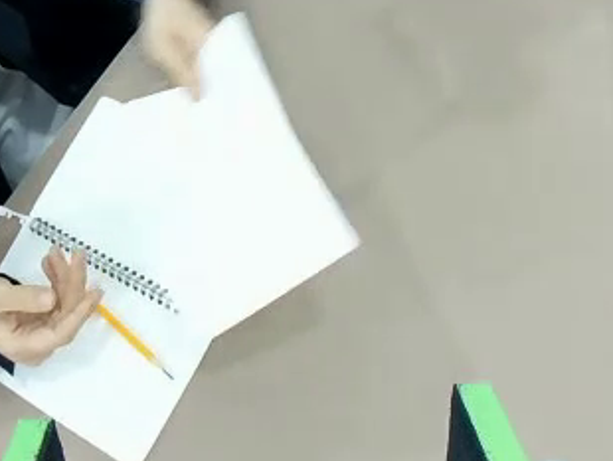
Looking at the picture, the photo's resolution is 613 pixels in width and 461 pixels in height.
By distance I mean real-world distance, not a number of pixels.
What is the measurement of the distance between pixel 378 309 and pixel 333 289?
0.04 meters

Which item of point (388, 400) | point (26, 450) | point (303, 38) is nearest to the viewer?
point (26, 450)

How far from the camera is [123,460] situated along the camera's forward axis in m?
0.54

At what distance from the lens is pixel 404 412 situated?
1.908 ft

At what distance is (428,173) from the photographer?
658 mm

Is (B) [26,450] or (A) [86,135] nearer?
(B) [26,450]

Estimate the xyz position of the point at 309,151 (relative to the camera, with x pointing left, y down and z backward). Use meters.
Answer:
(-0.004, -0.071, -0.645)

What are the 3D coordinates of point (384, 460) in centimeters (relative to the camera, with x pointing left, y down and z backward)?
(-6.8, 18.6, -56.6)

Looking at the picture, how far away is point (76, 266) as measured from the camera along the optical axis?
526 millimetres

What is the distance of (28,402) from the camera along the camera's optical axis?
1.802 ft

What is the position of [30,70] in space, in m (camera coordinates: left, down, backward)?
(0.261, -0.155, -0.638)

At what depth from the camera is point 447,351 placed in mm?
602

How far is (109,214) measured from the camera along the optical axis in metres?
0.61

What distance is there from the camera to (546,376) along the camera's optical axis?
1.975 feet

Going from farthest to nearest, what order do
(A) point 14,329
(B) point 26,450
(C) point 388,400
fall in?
1. (C) point 388,400
2. (A) point 14,329
3. (B) point 26,450

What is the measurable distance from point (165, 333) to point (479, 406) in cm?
48.8

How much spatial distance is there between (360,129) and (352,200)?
0.07m

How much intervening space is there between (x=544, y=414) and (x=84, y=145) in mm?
478

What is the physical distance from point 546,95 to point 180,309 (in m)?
0.42

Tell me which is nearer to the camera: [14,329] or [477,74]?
[14,329]

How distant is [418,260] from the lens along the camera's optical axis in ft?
2.06

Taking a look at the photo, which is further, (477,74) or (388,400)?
(477,74)

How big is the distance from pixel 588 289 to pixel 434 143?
0.653ft
